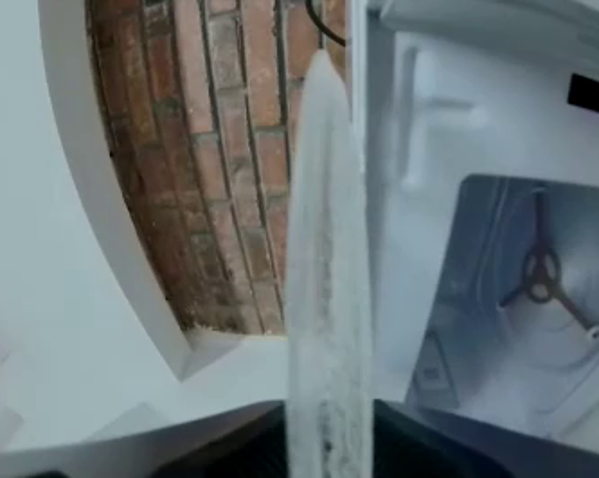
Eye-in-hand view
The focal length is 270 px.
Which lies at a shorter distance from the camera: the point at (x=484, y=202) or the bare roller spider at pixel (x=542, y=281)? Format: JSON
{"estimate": "bare roller spider at pixel (x=542, y=281)"}
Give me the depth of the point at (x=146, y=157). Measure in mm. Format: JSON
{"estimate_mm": 483}
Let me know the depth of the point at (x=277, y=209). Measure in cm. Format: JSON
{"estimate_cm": 49.2}
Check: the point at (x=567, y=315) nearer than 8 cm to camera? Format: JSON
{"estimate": false}
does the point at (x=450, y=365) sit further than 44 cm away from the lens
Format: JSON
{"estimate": false}
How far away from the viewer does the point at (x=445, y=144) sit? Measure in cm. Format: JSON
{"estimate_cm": 6.6}
